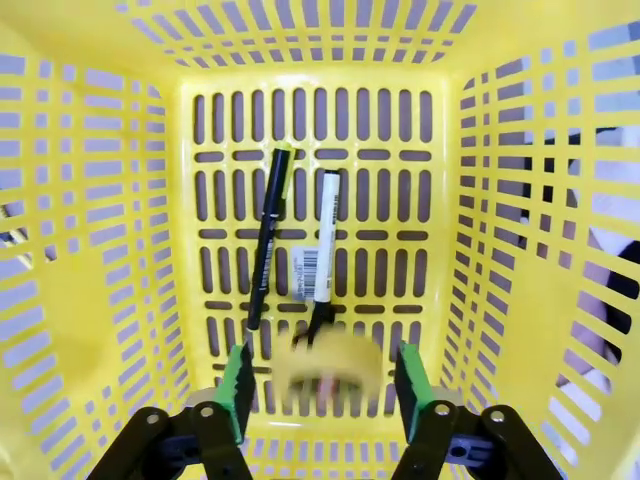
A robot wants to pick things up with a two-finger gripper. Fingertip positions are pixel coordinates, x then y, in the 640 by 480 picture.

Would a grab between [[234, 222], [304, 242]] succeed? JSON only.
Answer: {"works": true}

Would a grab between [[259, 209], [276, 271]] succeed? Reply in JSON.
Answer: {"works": false, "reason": "slips"}

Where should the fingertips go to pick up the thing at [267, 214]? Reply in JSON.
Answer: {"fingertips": [[245, 237], [291, 247]]}

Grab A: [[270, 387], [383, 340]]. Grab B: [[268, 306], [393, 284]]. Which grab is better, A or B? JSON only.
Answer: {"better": "A", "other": "slips"}

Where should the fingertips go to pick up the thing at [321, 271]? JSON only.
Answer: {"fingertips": [[263, 354], [387, 333]]}

